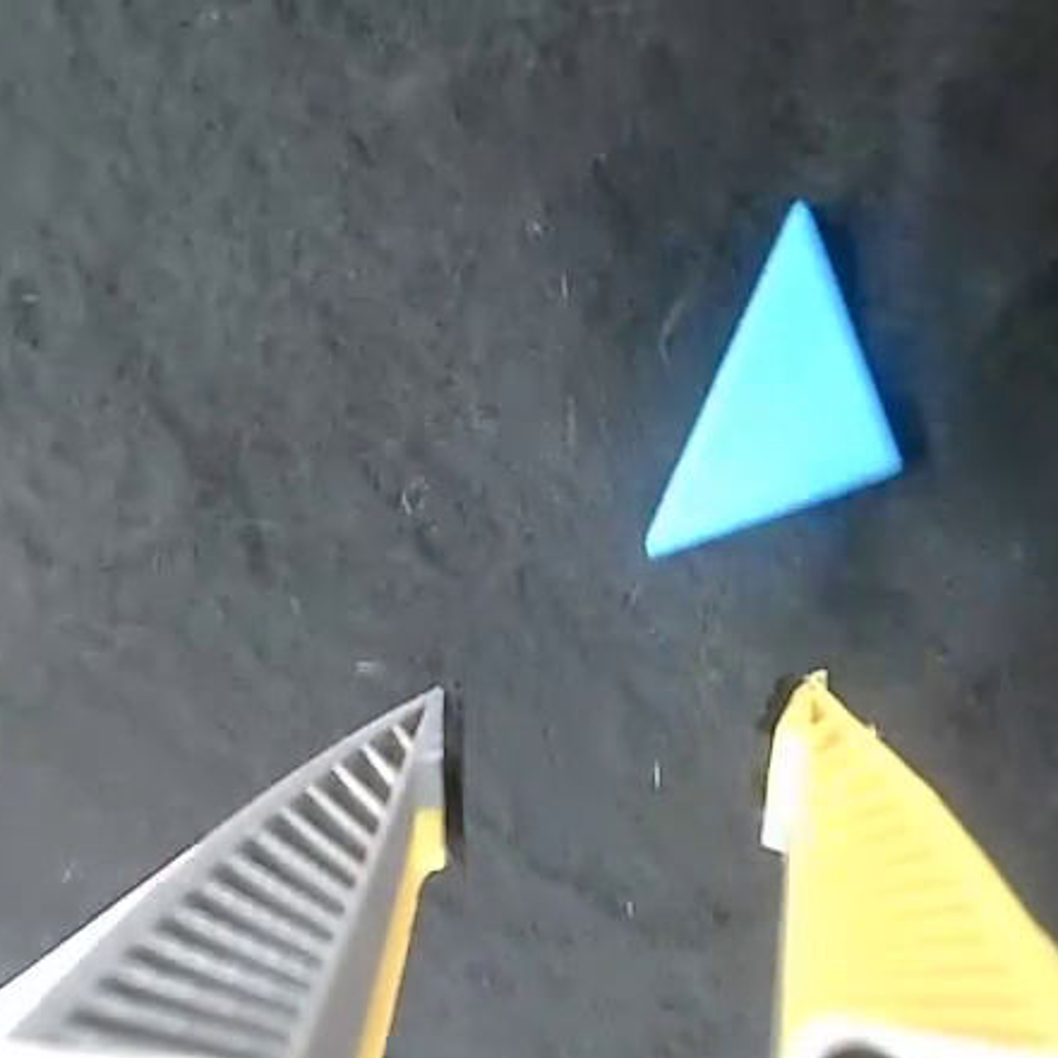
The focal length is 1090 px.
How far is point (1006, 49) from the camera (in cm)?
12.8
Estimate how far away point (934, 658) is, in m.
0.15
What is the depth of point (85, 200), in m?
0.18
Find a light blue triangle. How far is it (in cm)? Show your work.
Location: (783, 397)
Opposite edges: (716, 374), (901, 455)
Span in pixels = √((901 − 716)² + (455 − 374)²) = 202 px
Physical span ≈ 2.7 cm
Depth = focal length × physical span / span in pixels = 1090 × 2.7 / 202 = 14.6 cm
